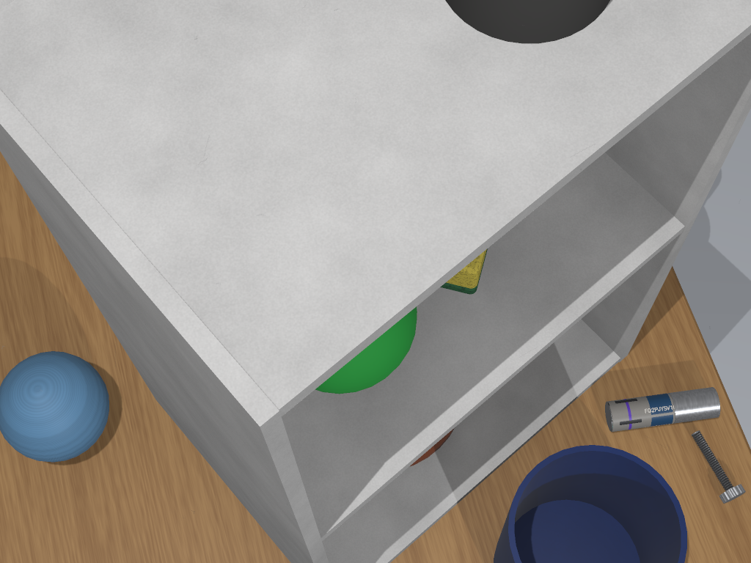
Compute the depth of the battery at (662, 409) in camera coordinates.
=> about 713 millimeters
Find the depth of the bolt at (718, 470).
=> about 707 millimeters
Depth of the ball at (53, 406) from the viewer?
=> about 677 millimeters
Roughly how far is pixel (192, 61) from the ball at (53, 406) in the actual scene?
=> about 341 millimeters
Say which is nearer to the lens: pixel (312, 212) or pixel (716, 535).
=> pixel (312, 212)
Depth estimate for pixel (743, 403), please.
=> about 1420 millimeters
